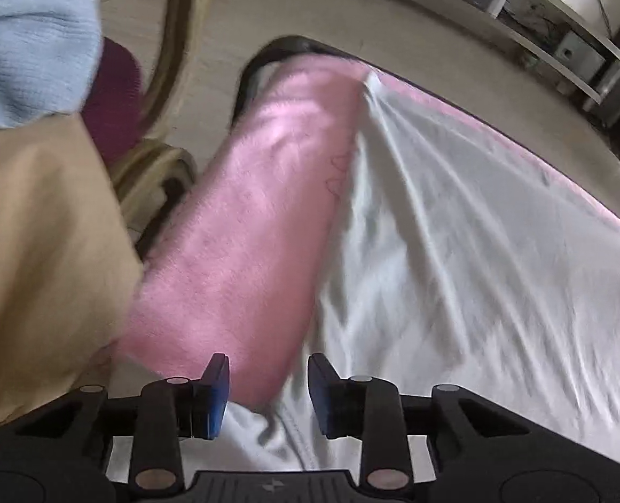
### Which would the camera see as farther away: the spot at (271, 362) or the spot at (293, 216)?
the spot at (293, 216)

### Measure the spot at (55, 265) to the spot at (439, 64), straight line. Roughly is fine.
around 1598 mm

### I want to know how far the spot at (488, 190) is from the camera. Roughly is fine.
around 322 mm

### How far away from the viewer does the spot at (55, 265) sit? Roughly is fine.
around 133 mm

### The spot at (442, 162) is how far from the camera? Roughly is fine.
around 320 mm

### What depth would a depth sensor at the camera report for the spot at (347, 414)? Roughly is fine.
around 101 mm

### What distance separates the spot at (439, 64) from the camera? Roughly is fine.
around 1397 mm

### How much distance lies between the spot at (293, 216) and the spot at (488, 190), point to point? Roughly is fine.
around 190 mm

